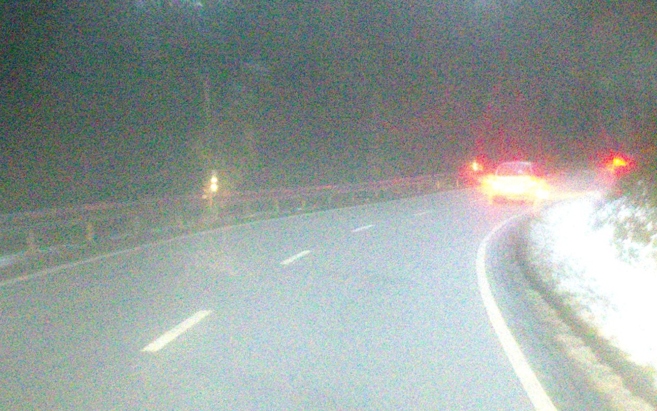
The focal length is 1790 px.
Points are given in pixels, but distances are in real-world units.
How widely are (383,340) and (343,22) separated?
5131 cm

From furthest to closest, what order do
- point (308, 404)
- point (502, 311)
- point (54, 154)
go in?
point (54, 154)
point (502, 311)
point (308, 404)

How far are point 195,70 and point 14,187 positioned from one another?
21900 millimetres

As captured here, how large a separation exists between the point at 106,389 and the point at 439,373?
2.83 metres

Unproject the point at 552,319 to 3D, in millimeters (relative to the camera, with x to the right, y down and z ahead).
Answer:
(2374, 1200, 19014)

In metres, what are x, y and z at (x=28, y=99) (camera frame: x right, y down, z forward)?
(-6.01, -2.11, 35.97)

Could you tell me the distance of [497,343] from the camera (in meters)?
15.9

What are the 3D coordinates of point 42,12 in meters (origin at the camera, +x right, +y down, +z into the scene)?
(-6.49, -4.34, 40.68)

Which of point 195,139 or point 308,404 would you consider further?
point 195,139

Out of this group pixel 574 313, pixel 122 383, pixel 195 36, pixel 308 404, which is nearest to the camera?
pixel 308 404

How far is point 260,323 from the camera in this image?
16893mm

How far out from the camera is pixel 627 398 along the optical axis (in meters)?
12.2

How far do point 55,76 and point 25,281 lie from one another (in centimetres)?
1568

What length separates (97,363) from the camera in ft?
43.6

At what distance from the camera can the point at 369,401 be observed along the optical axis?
11753 mm

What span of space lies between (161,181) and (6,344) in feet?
143

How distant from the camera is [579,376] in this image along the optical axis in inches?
532

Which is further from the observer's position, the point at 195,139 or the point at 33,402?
the point at 195,139

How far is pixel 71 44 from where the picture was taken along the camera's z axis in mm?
43865

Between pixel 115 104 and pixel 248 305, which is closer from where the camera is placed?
pixel 248 305

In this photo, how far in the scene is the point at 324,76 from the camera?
7230 centimetres

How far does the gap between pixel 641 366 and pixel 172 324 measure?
16.5ft

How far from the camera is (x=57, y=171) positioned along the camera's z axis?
41.6 meters
